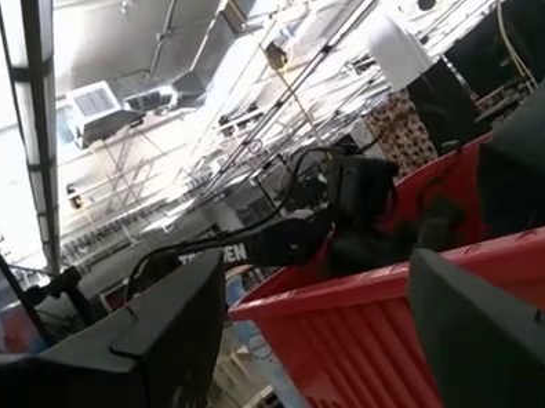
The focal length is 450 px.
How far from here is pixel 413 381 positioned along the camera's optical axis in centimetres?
36.7

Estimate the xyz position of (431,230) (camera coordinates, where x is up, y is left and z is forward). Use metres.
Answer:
(-0.025, -0.150, 0.421)

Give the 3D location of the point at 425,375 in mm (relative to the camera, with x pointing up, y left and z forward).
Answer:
(-135, -120, 351)

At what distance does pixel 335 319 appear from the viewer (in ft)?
1.38

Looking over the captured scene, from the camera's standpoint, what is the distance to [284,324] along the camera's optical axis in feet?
1.72

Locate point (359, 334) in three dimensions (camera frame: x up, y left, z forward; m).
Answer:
(-0.117, -0.078, 0.401)

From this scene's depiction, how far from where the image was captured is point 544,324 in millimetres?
68

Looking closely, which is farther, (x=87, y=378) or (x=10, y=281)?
(x=10, y=281)

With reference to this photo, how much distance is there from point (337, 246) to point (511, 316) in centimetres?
43.9

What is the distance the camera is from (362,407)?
1.537ft

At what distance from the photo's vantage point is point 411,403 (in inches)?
15.24

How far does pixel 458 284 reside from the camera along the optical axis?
0.08 metres

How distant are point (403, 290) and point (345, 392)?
0.24 meters

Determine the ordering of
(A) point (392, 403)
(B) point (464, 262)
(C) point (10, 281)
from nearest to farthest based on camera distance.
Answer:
(B) point (464, 262), (A) point (392, 403), (C) point (10, 281)

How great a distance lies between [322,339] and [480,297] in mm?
411

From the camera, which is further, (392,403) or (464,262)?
(392,403)

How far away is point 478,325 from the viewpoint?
0.247 ft

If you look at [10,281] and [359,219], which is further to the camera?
[10,281]

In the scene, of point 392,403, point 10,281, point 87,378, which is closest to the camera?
point 87,378

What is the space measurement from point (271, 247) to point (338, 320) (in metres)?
0.13

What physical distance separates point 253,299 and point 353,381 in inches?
6.70

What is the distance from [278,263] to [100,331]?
0.46 metres

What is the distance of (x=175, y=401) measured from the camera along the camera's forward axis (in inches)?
2.78
